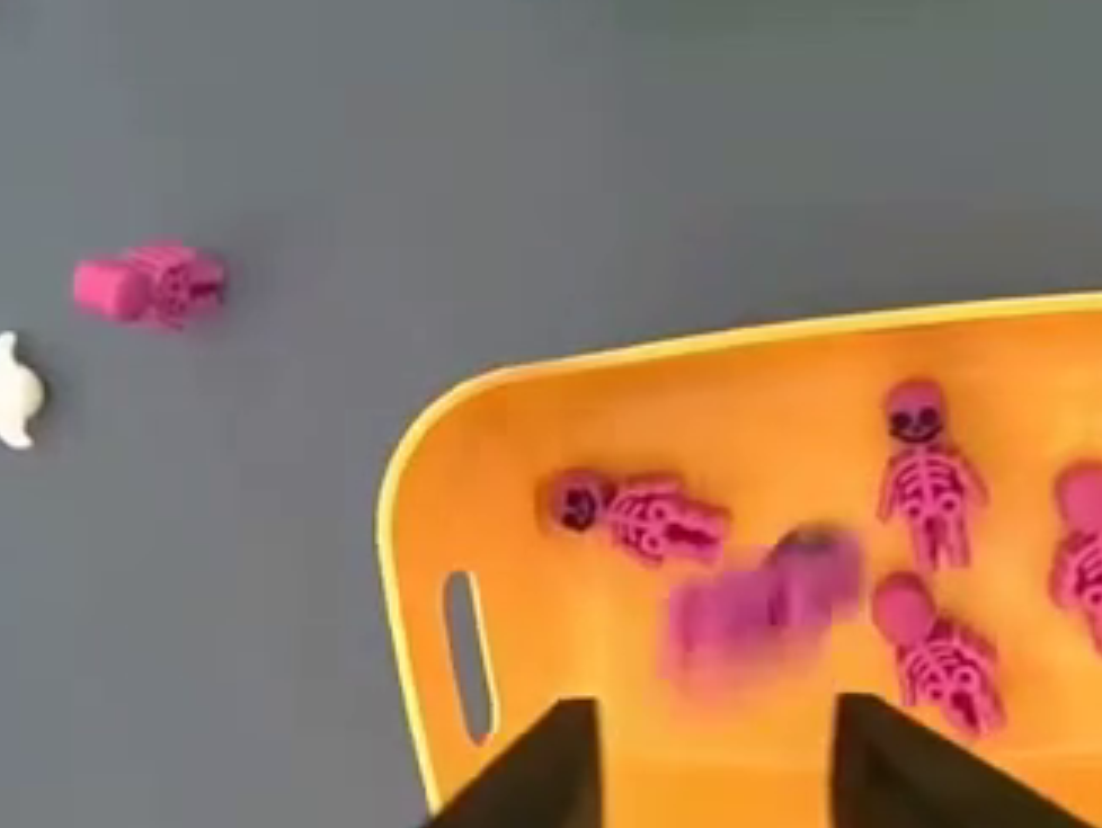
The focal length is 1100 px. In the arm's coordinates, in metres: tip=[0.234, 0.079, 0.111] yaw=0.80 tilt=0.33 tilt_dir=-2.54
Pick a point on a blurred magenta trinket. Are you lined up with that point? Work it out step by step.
Blurred magenta trinket: pixel (755, 610)
Spot straight below the gripper: (849, 520)
Offset right in the image ≈ -0.017 m
Offset up in the image ≈ -0.020 m
Image right, in the arm's axes = (cos(yaw), sin(yaw)) = (cos(0.80), sin(0.80)) = (0.697, 0.717)
Image up, in the arm's axes = (-sin(yaw), cos(yaw)) = (-0.717, 0.697)
Move = offset right × image right + offset up × image up = -0.017 × (0.697, 0.717) + (-0.020) × (-0.717, 0.697) = (0.002, -0.026) m
Goal = tip + move = (0.234, 0.079) + (0.002, -0.026) = (0.236, 0.053) m
Distance to move = √(0.002² + (-0.026)²) = 0.026 m
Lined up (within 0.02 m)? 0.026 ≥ 0.02, so no
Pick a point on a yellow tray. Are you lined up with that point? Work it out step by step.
Yellow tray: pixel (954, 315)
Spot straight below the gripper: (849, 520)
Offset right in the image ≈ 0.017 m
Offset up in the image ≈ 0.040 m
Image right, in the arm's axes = (cos(yaw), sin(yaw)) = (cos(0.80), sin(0.80)) = (0.697, 0.717)
Image up, in the arm's axes = (-sin(yaw), cos(yaw)) = (-0.717, 0.697)
Move = offset right × image right + offset up × image up = 0.017 × (0.697, 0.717) + 0.040 × (-0.717, 0.697) = (-0.017, 0.040) m
Goal = tip + move = (0.234, 0.079) + (-0.017, 0.040) = (0.217, 0.119) m
Distance to move = √((-0.017)² + 0.040²) = 0.043 m
Lined up (within 0.02 m)? 0.043 ≥ 0.02, so no
